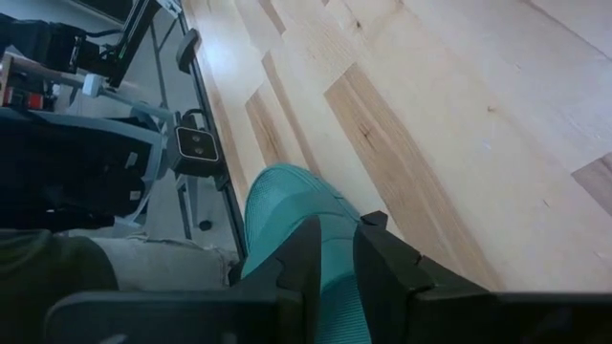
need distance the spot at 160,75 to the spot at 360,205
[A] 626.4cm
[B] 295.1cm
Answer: B
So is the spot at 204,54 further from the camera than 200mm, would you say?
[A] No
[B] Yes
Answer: B
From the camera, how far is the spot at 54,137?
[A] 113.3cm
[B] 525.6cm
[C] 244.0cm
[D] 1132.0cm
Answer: A
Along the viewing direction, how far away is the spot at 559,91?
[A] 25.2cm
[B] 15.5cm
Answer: B
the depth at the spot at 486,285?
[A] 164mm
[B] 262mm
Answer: A
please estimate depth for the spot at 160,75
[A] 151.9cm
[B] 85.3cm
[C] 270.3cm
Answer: C
